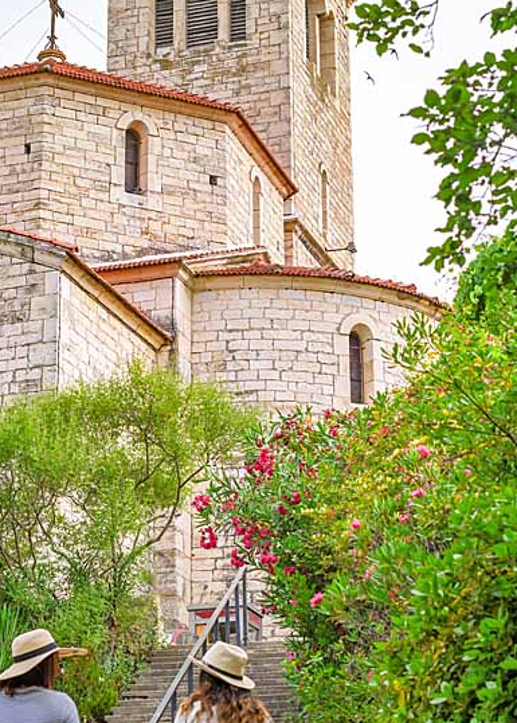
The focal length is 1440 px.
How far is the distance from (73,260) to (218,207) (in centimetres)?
749

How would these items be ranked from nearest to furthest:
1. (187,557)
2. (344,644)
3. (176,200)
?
(344,644) → (187,557) → (176,200)

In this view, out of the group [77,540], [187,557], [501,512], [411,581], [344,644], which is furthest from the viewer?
[187,557]

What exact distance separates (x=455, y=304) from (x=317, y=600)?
8.67 feet

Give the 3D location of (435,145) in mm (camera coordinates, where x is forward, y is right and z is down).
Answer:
(5289, 651, -792)

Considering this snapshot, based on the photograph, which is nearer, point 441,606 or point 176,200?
point 441,606

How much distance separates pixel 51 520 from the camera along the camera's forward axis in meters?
16.0

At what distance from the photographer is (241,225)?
1046 inches

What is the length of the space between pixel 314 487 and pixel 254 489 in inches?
28.8

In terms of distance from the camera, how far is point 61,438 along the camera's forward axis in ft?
53.0

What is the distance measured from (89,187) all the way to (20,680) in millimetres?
18889

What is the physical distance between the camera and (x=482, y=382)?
8571 mm

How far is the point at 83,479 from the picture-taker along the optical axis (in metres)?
16.1

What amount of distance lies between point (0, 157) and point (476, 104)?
20165 millimetres

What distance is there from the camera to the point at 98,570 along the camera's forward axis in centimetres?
1623

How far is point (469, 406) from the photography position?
25.1 feet

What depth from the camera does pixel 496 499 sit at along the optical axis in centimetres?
576

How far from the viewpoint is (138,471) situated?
1693 cm

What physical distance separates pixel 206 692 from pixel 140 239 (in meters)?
19.0

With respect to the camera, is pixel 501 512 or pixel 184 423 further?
pixel 184 423

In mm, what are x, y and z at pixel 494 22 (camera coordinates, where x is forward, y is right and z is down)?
(5602, 921, -1321)

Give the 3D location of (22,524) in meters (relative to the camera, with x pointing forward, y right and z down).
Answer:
(16.06, -2.64, 1.82)

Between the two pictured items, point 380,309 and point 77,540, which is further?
point 380,309
